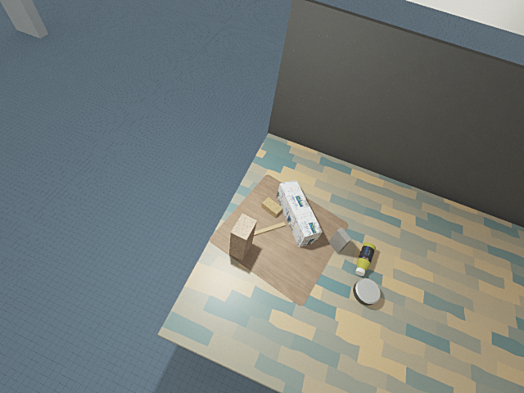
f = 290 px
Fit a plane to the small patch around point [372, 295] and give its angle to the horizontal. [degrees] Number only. 0
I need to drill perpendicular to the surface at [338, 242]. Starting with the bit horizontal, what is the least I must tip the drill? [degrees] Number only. 0
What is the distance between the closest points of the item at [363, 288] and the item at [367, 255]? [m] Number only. 0.011
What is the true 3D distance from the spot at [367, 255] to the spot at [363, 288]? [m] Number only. 0.120
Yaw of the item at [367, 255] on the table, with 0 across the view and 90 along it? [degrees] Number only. 61
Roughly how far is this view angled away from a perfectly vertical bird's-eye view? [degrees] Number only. 34
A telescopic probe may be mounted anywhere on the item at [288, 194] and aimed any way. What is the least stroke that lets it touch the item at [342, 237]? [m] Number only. 0.051
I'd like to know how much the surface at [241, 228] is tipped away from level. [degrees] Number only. 0
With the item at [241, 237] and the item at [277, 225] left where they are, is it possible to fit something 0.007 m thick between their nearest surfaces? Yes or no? Yes.
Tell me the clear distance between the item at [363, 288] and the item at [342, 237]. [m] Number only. 0.116
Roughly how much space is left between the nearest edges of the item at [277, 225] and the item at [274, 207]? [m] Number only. 0.029
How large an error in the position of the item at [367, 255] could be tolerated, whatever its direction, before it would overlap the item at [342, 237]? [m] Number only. 0.059
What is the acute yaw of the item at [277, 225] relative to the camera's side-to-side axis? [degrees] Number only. 22
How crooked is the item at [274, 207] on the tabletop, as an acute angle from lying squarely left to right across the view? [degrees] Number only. 40
